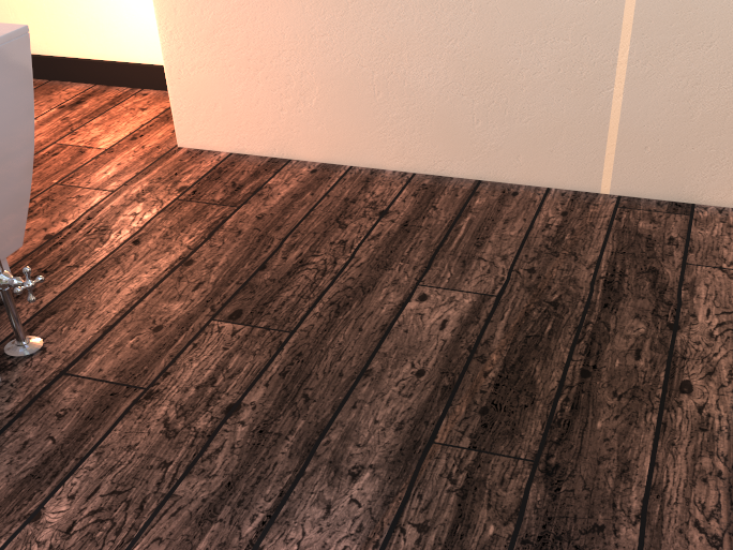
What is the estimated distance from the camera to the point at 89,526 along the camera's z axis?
1709 mm

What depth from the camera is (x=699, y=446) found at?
6.01ft

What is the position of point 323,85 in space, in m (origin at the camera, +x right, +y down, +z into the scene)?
(-0.13, -0.58, 2.97)

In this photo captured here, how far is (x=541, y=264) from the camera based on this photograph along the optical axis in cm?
248

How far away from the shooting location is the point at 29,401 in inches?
80.2

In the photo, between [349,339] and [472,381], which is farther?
[349,339]

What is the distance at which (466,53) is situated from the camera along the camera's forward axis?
2.76m

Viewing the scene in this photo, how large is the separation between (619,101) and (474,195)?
50 cm

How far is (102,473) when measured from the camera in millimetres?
1830

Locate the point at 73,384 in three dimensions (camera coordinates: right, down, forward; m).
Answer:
(-0.64, 0.24, 2.09)

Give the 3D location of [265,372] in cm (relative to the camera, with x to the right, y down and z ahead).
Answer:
(-22, 22, 210)

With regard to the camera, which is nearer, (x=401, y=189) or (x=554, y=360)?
(x=554, y=360)

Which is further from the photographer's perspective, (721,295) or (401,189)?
(401,189)

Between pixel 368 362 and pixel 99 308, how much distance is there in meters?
0.72

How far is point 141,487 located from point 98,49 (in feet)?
8.18

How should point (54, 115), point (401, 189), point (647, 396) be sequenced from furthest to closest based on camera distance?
point (54, 115) > point (401, 189) > point (647, 396)

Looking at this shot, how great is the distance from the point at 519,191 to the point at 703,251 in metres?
0.60

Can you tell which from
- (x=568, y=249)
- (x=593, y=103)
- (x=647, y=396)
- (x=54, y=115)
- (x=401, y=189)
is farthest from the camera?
(x=54, y=115)

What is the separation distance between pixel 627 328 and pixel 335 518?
890 mm

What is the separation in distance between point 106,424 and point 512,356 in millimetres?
887

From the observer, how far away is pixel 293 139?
10.2ft

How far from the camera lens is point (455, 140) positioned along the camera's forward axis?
9.57ft

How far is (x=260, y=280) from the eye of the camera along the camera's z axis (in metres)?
2.46
